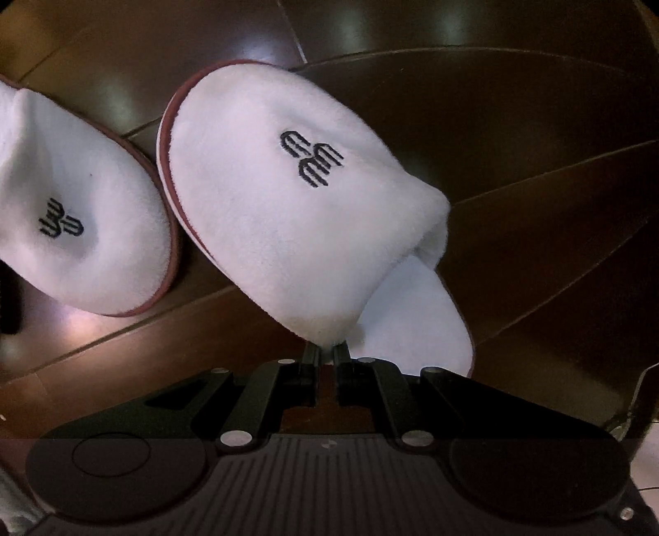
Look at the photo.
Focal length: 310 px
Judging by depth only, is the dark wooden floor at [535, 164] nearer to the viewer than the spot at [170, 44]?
no
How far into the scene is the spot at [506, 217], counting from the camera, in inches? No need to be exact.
Depth: 8 inches.
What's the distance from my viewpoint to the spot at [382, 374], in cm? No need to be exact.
The camera is 9 centimetres from the spot at [382, 374].
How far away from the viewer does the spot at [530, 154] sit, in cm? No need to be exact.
Around 19 centimetres.
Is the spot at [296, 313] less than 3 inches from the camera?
no
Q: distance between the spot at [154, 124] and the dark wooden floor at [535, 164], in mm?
Looks like 268 millimetres.
